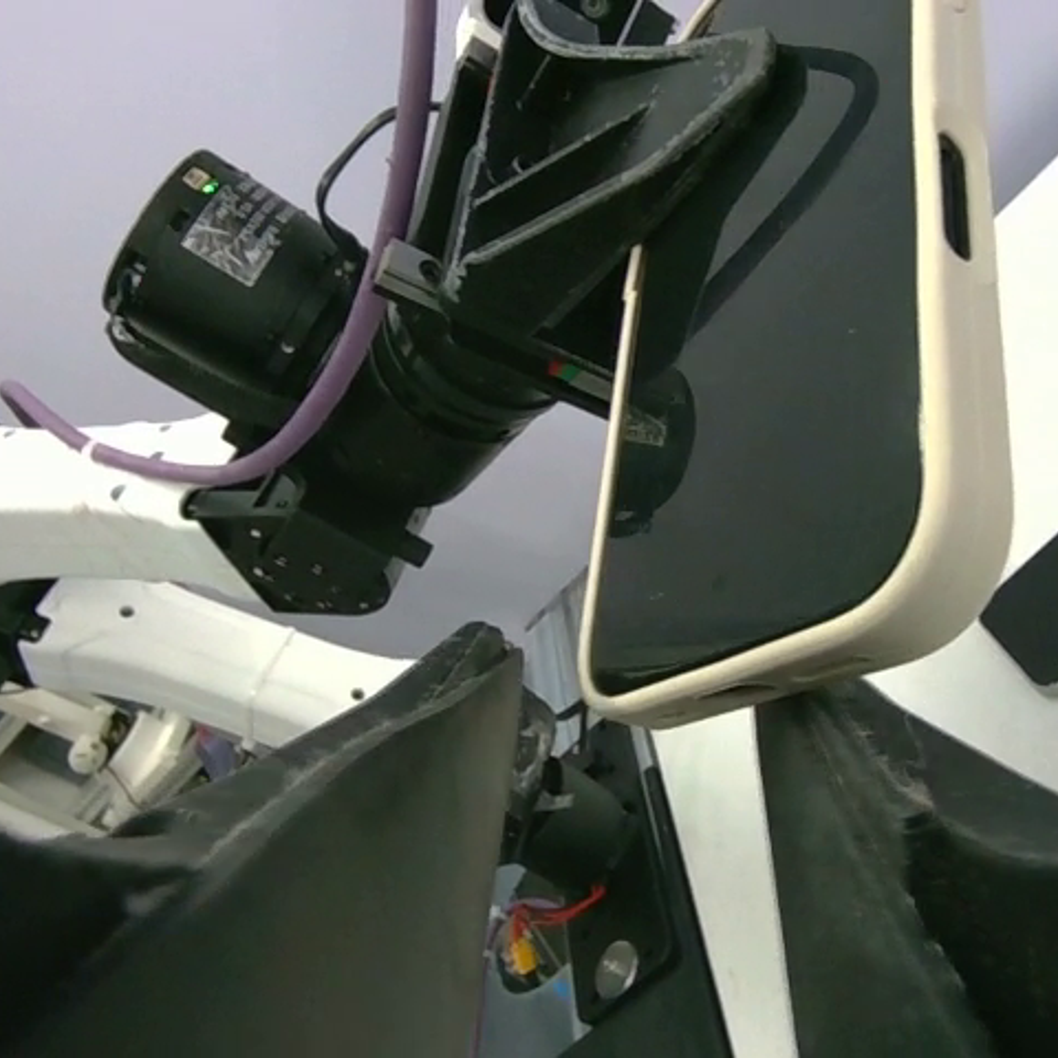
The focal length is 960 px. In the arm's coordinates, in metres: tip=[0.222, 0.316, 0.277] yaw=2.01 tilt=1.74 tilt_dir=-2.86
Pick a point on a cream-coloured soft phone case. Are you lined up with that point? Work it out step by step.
Cream-coloured soft phone case: pixel (964, 419)
Where the gripper would land if lowered straight down: (632, 644)
Offset right in the picture ≈ 0.062 m
Offset up in the picture ≈ -0.024 m (measured parallel to the ground, though from here the point appears above the landing spot)
Picture right, in the arm's axes = (cos(yaw), sin(yaw)) = (cos(2.01), sin(2.01)) = (-0.425, 0.905)
Picture up, in the arm's axes = (-sin(yaw), cos(yaw)) = (-0.905, -0.425)
Move = offset right * picture right + offset up * picture up = 0.062 * (-0.425, 0.905) + (-0.024) * (-0.905, -0.425) = (-0.005, 0.066) m
New position = tip + move = (0.222, 0.316) + (-0.005, 0.066) = (0.217, 0.382) m
Length of the move = sqrt((-0.005)^2 + 0.066^2) = 0.066 m
Lined up (within 0.02 m)? 0.066 >= 0.02, so no
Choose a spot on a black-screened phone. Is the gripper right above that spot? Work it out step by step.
Black-screened phone: pixel (785, 397)
Where the gripper would land if lowered straight down: (632, 644)
Offset right in the picture ≈ 0.045 m
Offset up in the picture ≈ -0.001 m
Picture right, in the arm's axes = (cos(yaw), sin(yaw)) = (cos(2.01), sin(2.01)) = (-0.425, 0.905)
Picture up, in the arm's axes = (-sin(yaw), cos(yaw)) = (-0.905, -0.425)
Move = offset right * picture right + offset up * picture up = 0.045 * (-0.425, 0.905) + (-0.001) * (-0.905, -0.425) = (-0.018, 0.041) m
New position = tip + move = (0.222, 0.316) + (-0.018, 0.041) = (0.204, 0.357) m
Length of the move = sqrt((-0.018)^2 + 0.041^2) = 0.045 m
Lined up (within 0.02 m)? 0.045 >= 0.02, so no
